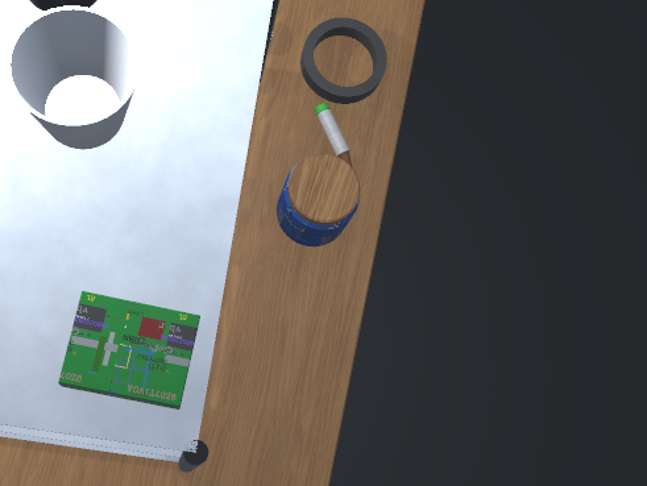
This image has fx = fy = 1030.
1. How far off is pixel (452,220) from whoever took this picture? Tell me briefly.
2.071 m from the camera.
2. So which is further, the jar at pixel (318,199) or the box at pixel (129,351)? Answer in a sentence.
The farther one is the jar.
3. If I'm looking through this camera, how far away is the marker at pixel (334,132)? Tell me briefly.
Depth: 1.199 m.
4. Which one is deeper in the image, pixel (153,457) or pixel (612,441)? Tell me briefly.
Probably pixel (612,441).
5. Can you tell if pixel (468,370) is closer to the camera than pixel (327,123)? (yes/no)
no
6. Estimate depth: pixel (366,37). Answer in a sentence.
It's 1.226 m away.
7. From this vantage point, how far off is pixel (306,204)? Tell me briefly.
Close to 1.081 m.
